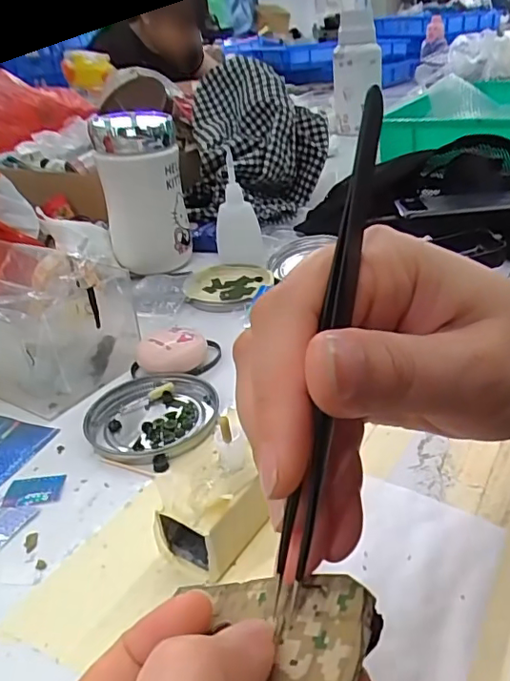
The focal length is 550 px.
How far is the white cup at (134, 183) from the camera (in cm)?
53.9
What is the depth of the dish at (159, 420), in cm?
34.1
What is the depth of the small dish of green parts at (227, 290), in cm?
50.4
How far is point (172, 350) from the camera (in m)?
0.37
